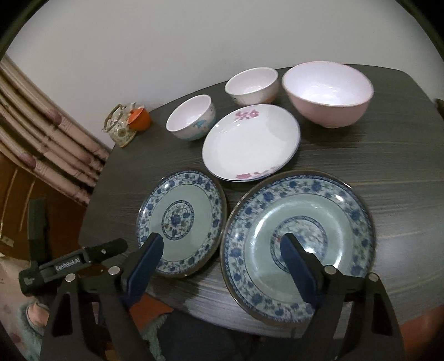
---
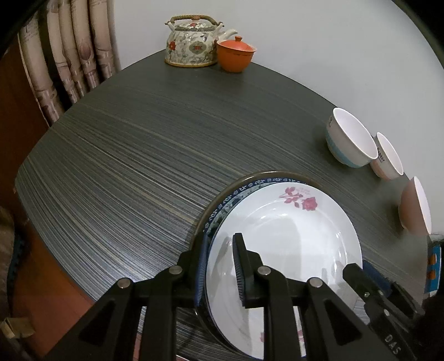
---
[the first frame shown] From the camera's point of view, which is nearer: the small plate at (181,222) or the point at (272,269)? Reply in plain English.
the point at (272,269)

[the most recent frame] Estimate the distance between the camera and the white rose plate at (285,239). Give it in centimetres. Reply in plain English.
It's roughly 15.7 centimeters from the lens.

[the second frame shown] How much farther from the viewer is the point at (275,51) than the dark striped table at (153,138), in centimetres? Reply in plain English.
My estimate is 12.1 centimeters.

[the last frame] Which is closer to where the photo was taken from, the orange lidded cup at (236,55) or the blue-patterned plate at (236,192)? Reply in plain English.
The blue-patterned plate, by the look of it.

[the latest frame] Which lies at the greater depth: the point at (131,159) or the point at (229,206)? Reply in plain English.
Farther: the point at (131,159)

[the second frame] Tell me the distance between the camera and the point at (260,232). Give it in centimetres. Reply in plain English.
That's 15.0 centimeters.

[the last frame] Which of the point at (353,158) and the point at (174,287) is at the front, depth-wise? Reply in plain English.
It's the point at (174,287).

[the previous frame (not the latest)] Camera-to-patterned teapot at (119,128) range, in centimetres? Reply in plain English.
52.0 centimeters from the camera.

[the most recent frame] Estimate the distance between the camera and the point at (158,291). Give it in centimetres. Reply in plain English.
The camera is 6.1 centimeters from the point at (158,291).

